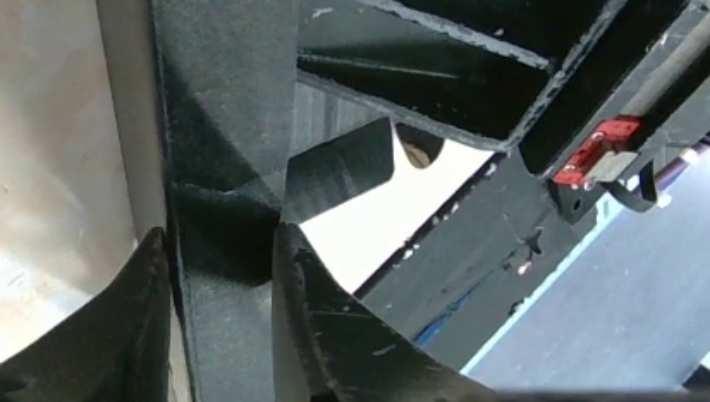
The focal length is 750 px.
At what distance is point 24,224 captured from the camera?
19.2 centimetres

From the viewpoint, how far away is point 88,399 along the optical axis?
6.6 cm

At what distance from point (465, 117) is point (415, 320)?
221 millimetres

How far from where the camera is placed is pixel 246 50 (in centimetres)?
11.0

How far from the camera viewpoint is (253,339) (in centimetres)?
15.6

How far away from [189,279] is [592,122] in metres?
0.08

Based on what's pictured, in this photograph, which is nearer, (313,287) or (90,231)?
(313,287)

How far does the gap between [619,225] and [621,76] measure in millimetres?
358

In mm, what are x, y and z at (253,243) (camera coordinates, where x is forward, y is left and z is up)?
(138, 19, -8)

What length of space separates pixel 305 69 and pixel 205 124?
40 millimetres

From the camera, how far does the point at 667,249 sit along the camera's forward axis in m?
0.56

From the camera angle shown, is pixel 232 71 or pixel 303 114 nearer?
pixel 232 71

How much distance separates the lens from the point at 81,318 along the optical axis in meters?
0.09

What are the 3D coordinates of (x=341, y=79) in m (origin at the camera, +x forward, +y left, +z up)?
(0.151, 0.003, 0.025)

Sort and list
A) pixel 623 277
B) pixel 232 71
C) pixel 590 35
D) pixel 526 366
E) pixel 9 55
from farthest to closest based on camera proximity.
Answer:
1. pixel 623 277
2. pixel 526 366
3. pixel 9 55
4. pixel 590 35
5. pixel 232 71

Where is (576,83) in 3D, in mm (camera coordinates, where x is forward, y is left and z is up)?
(146, -40, 22)

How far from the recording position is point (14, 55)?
0.17 m

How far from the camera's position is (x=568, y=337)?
51.3 cm

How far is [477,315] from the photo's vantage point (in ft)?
1.32

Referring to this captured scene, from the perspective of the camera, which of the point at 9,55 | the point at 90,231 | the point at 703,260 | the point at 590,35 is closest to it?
the point at 590,35

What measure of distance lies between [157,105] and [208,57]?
0.035ft

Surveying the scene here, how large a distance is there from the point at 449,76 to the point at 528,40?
2.0 centimetres

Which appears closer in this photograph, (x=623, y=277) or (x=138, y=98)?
(x=138, y=98)
